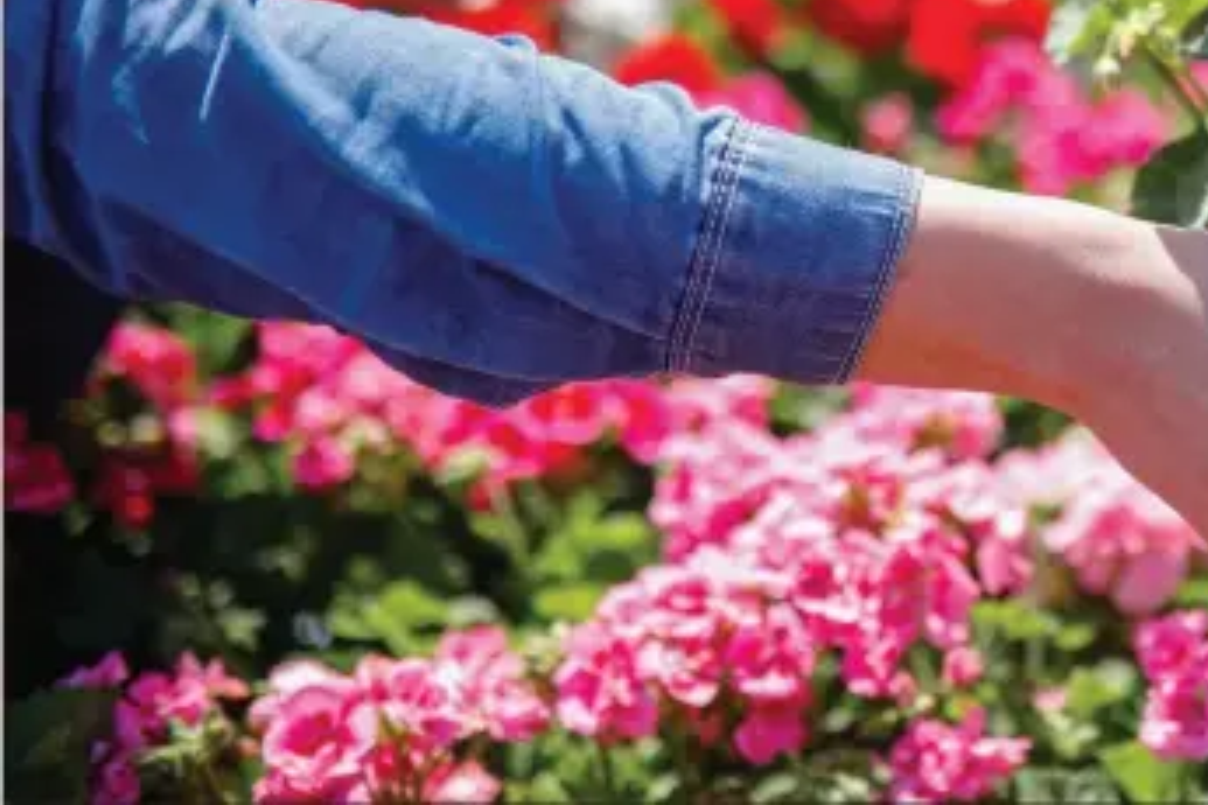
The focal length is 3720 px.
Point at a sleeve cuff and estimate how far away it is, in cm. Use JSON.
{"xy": [793, 257], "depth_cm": 106.1}
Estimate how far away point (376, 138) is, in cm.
105.1
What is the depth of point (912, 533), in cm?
128.2
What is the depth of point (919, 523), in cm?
128.8
